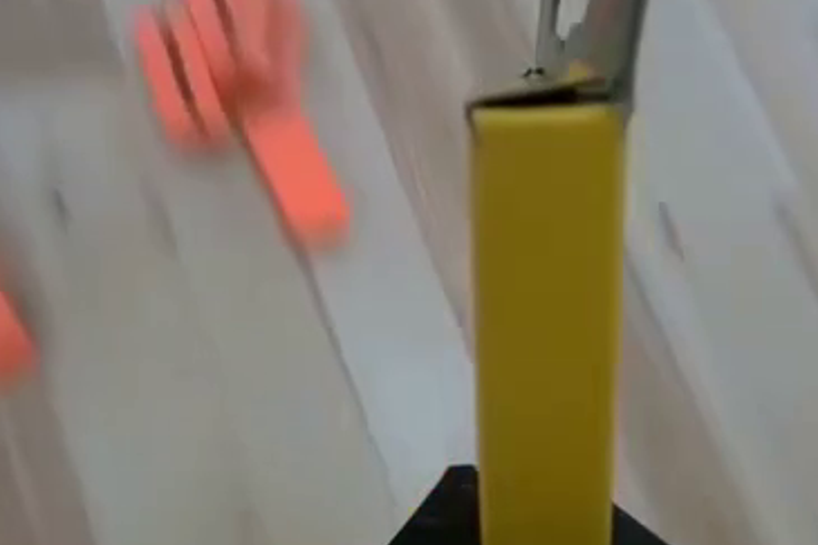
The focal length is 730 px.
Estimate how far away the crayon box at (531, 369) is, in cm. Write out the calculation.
True size ≈ 1.1 cm
Opposite edges: (475, 366), (614, 375)
Size in pixels = √((614 − 475)² + (375 − 366)²) = 139 px
Distance from the camera = focal length × true size ÷ size in pixels = 730 × 1.1 ÷ 139 = 5.8 cm
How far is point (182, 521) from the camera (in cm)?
23.4
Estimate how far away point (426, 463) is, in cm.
25.5
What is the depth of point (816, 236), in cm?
31.7
